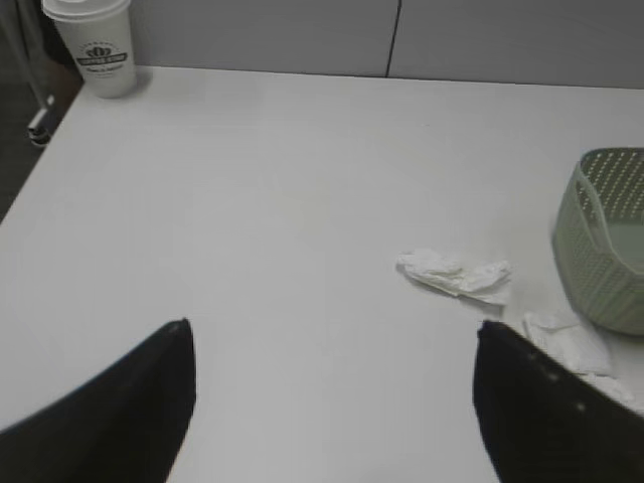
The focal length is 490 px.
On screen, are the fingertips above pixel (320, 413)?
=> yes
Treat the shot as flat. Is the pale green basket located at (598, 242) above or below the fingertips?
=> above
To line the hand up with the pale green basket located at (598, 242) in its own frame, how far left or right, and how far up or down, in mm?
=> 216 mm right, 79 mm down
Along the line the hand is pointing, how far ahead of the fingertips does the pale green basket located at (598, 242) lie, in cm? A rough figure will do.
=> 27 cm
